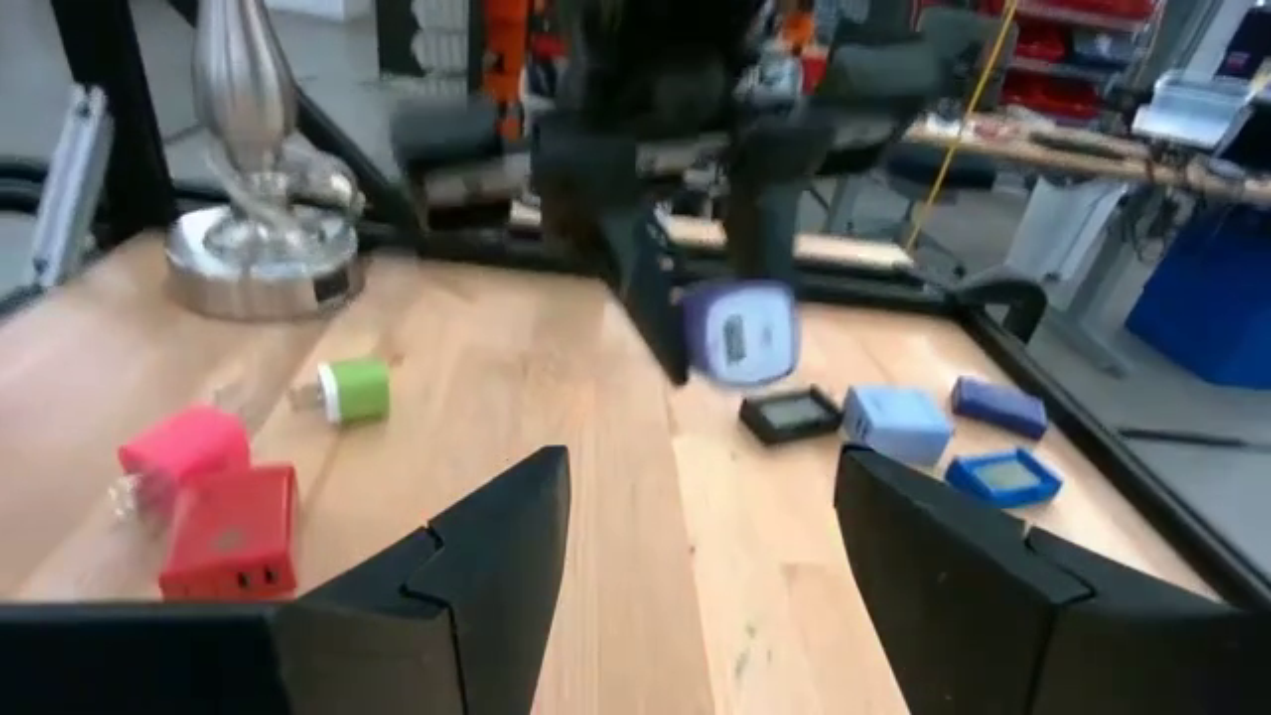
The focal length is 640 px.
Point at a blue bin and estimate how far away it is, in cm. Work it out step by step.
Position in the image: (1202, 308)
Edges: (1198, 215), (1198, 376)
Apparent size = 376 - 215 = 161 px
Real size ≈ 61.9 cm
Depth = focal length * real size / apparent size = 640 * 61.9 / 161 = 246.1 cm
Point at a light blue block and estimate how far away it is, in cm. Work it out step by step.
Position in the image: (898, 424)
Edges: (845, 399), (948, 441)
Apparent size = sqrt((948 - 845)^2 + (441 - 399)^2) = 111 px
Real size ≈ 6.6 cm
Depth = focal length * real size / apparent size = 640 * 6.6 / 111 = 38.1 cm
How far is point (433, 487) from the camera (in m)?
0.324
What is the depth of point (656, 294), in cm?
19.9
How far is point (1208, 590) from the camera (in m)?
0.346
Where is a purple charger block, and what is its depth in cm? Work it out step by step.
Position in the image: (739, 310)
Edges: (686, 333), (799, 333)
Apparent size = 799 - 686 = 113 px
Real size ≈ 3.3 cm
Depth = focal length * real size / apparent size = 640 * 3.3 / 113 = 18.7 cm
